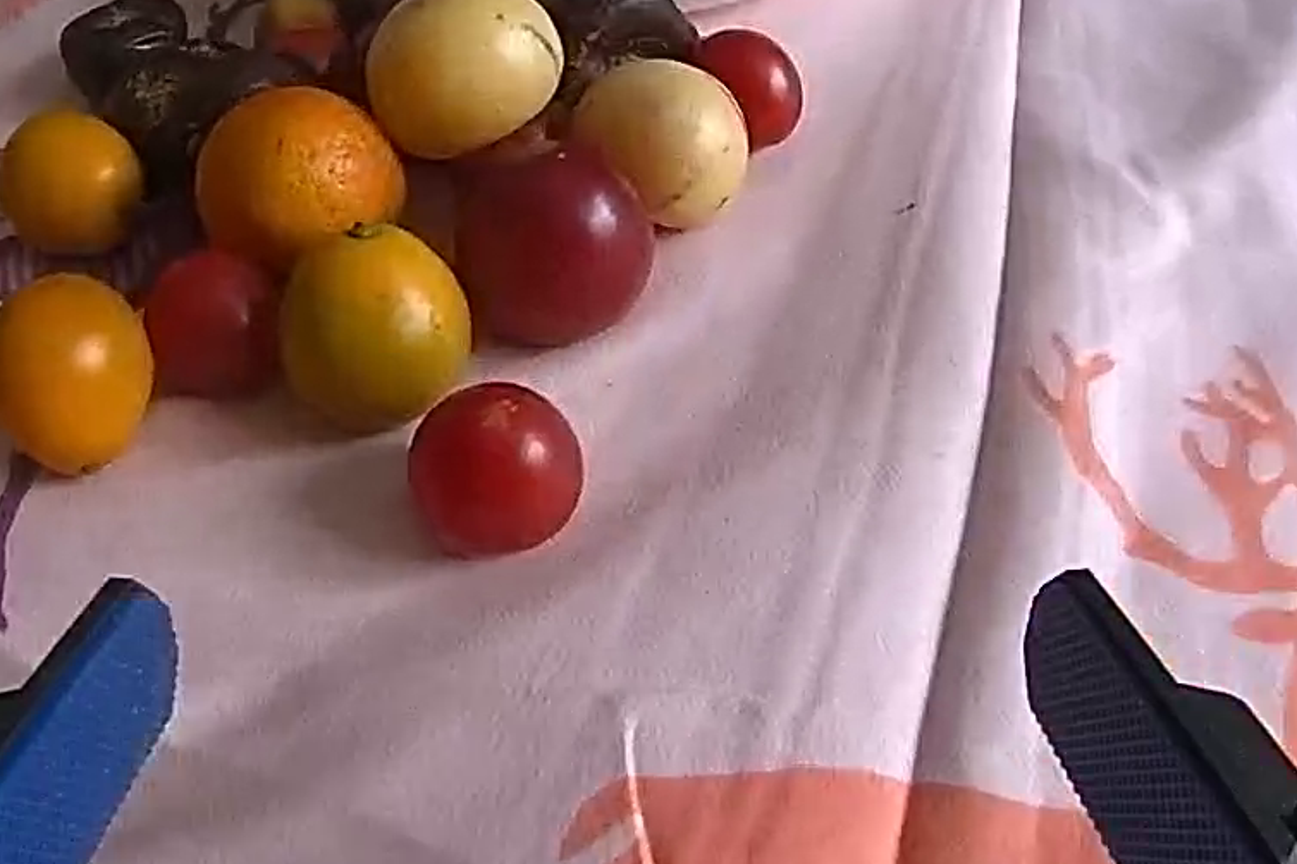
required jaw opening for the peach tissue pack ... Peach tissue pack not found
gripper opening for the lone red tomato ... 3.0 cm
